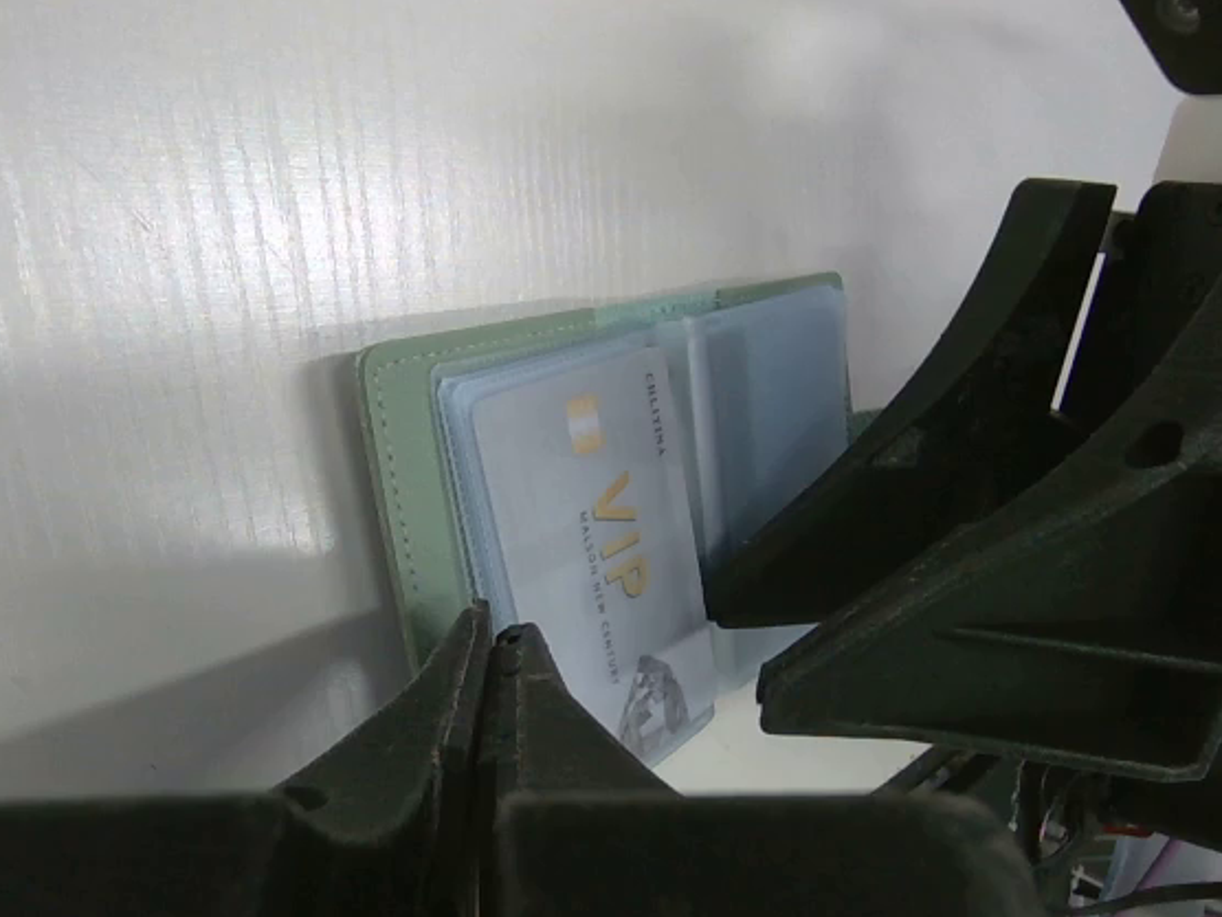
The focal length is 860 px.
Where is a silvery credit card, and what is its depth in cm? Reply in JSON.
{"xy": [576, 445], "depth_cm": 16.9}
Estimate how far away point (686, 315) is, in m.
0.195
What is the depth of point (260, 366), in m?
0.140
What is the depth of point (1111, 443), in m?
0.145
